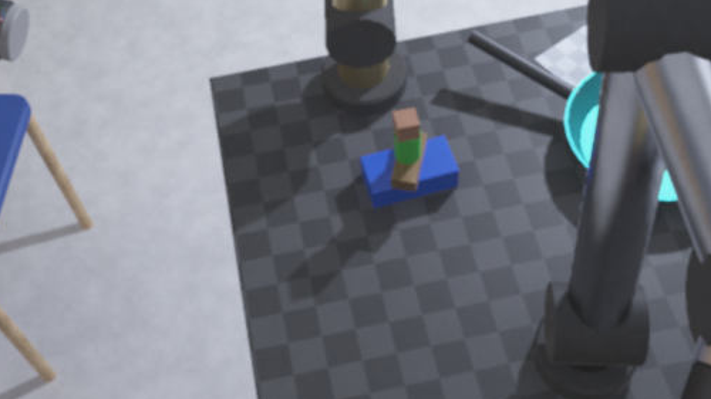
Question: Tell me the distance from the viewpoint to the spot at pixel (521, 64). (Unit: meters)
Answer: 1.30 m

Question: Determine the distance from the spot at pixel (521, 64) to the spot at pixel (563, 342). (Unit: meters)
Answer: 0.45 m

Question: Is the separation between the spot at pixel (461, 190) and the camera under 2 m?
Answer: Yep

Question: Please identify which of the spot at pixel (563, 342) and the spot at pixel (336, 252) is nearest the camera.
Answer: The spot at pixel (563, 342)

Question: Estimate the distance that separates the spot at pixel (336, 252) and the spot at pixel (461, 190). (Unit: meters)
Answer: 0.19 m

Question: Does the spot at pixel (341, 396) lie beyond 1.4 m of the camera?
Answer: Nope

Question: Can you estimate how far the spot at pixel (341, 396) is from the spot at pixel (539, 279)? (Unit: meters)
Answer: 0.29 m

